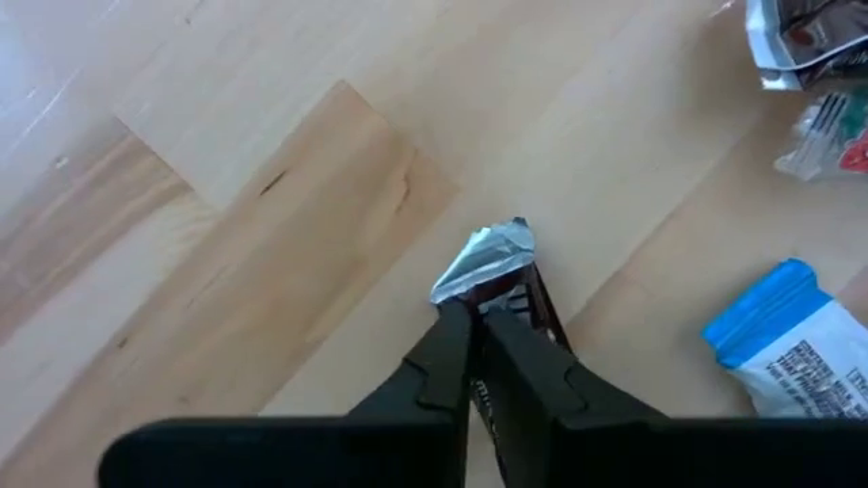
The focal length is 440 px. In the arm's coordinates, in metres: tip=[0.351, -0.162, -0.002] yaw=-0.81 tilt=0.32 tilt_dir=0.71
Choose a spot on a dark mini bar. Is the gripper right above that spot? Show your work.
Dark mini bar: pixel (505, 271)
Spot straight below the gripper: (476, 320)
Error right in the picture ~ 0.006 m
Error up in the picture ~ 0.014 m
Picture right, in the arm's axes = (cos(yaw), sin(yaw)) = (cos(-0.81), sin(-0.81)) = (0.689, -0.724)
Picture up, in the arm's axes = (-sin(yaw), cos(yaw)) = (0.724, 0.689)
Move = error right * picture right + error up * picture up = 0.006 * (0.689, -0.724) + 0.014 * (0.724, 0.689) = (0.014, 0.005) m
Target = tip + move = (0.351, -0.162) + (0.014, 0.005) = (0.365, -0.157) m
Length of the move = sqrt(0.014**2 + 0.005**2) = 0.015 m
Lined up (within 0.02 m)? 0.015 < 0.02, so yes
